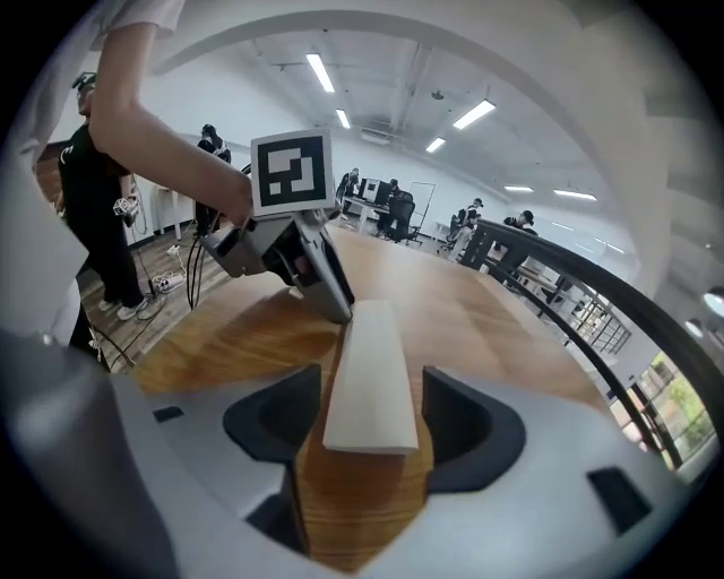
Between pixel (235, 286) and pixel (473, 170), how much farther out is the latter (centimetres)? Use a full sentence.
Relative to pixel (235, 286), pixel (473, 170) is further back by 445.4 cm.
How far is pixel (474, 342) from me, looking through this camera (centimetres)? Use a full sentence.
Relative to the camera, pixel (474, 342) sits at a depth of 24.8 cm.
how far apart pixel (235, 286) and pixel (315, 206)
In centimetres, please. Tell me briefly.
Straight-line distance, pixel (235, 286) to pixel (315, 206): 17.8 cm.
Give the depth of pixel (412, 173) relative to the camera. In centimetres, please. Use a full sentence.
From where the picture was taken, pixel (412, 173) is about 502.9 cm away.
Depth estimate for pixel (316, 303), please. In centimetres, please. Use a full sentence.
From where the picture was taken, pixel (316, 303) is about 18.7 cm away.
